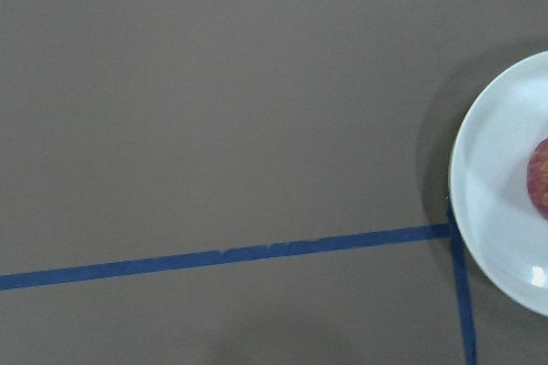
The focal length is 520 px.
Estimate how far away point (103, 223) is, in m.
0.366
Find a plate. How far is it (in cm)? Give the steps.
Position in the image: (508, 237)
Opposite edges: (502, 72), (502, 291)
Size in the image = 291 - 72 = 219 px
Physical size ≈ 15.1 cm
Depth = focal length * physical size / size in the image = 520 * 15.1 / 219 = 35.9 cm
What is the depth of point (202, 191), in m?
0.370
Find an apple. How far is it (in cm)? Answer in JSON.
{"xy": [540, 168], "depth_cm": 36.4}
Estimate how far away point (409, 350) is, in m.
0.362
